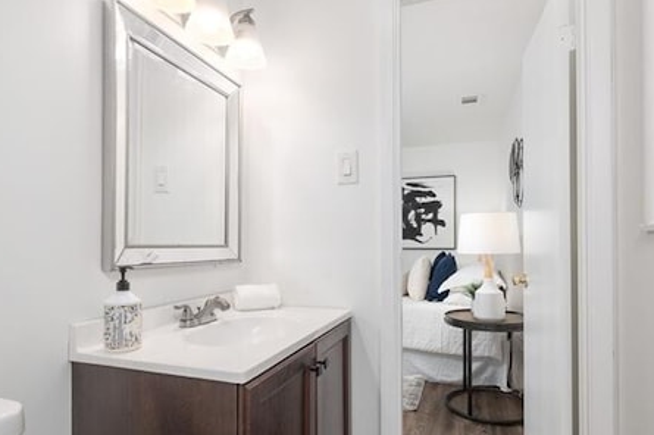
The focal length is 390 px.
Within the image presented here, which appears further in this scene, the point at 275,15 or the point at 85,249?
the point at 275,15

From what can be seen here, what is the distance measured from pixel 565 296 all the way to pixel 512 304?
1.55m

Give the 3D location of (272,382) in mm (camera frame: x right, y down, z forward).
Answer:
(-129, 394, 902)

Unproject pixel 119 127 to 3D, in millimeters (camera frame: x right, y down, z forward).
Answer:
(-580, -250, 1121)

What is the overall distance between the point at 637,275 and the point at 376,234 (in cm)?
82

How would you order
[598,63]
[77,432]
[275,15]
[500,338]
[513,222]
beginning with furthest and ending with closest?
[500,338], [513,222], [275,15], [598,63], [77,432]

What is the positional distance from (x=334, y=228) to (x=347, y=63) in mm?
658

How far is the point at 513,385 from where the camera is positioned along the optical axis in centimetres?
277

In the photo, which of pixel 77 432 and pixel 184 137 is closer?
pixel 77 432

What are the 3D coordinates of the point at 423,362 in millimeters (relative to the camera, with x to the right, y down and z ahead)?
(757, 1133, 2960)

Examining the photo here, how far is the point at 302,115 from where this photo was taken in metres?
1.66

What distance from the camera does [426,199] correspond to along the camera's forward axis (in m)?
4.59

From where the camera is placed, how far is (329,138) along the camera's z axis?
1605 mm

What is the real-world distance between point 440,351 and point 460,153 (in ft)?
8.39

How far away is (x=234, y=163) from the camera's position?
1.64 metres

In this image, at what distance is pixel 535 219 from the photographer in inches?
68.5

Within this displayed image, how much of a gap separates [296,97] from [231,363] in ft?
3.84

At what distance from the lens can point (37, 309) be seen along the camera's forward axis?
0.90 m

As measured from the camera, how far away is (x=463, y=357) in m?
2.69

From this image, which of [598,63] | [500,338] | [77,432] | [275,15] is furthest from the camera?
[500,338]

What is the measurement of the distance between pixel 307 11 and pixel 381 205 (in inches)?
34.6

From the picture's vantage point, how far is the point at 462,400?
2.65 m

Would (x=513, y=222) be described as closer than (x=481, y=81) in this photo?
Yes
